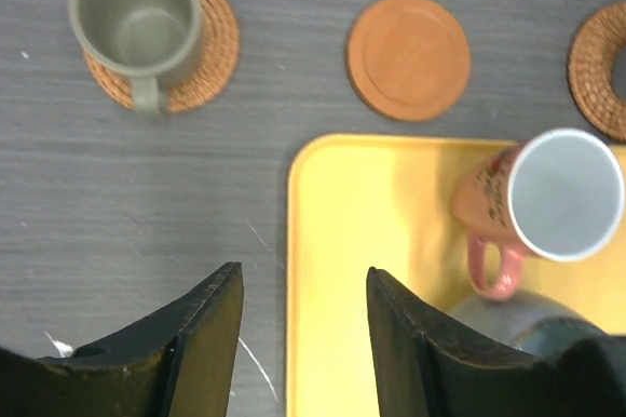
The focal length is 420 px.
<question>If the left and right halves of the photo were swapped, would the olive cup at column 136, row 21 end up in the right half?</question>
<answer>Yes</answer>
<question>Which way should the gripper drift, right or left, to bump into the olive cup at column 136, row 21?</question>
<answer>Left</answer>
